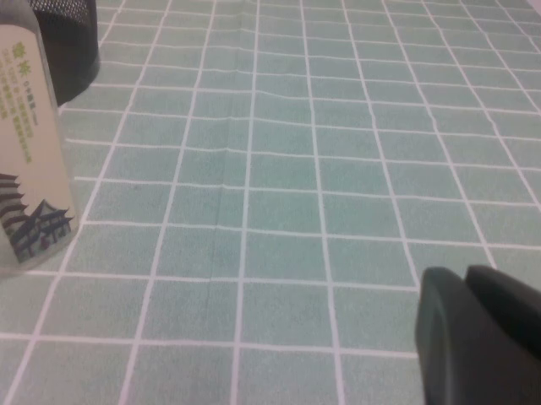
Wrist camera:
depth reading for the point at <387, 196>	35.6 cm
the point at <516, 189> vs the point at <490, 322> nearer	the point at <490, 322>
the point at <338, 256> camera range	31.0 cm
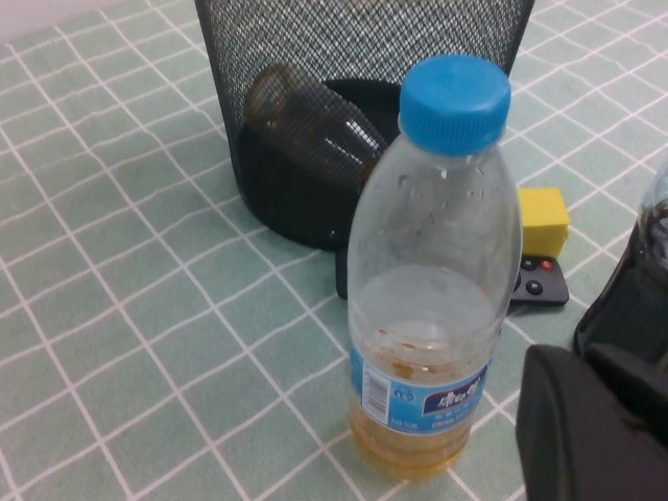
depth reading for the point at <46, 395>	36.7 cm
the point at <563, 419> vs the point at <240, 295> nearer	the point at <563, 419>
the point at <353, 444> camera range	34.4 cm
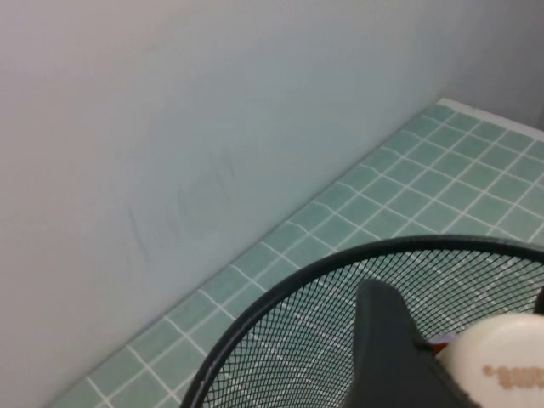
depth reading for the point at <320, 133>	62.2 cm
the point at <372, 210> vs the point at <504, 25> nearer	the point at <372, 210>
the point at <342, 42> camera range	56.8 cm
